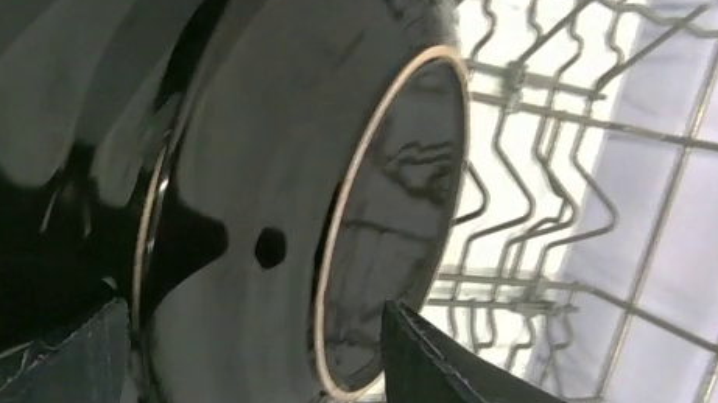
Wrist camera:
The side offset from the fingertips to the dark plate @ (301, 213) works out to 12 mm to the right.
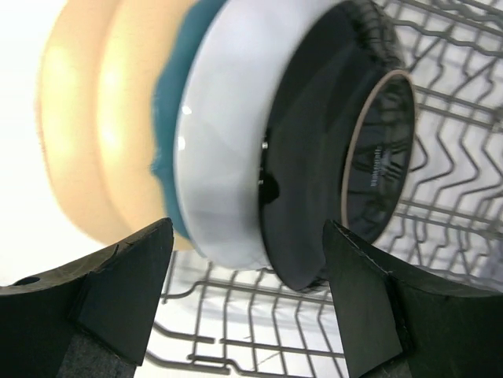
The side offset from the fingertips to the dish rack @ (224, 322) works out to 32 mm to the left.
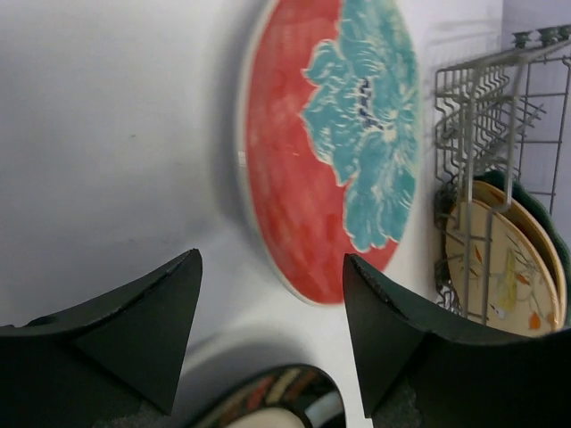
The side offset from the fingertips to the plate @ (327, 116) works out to 33 mm to the right.
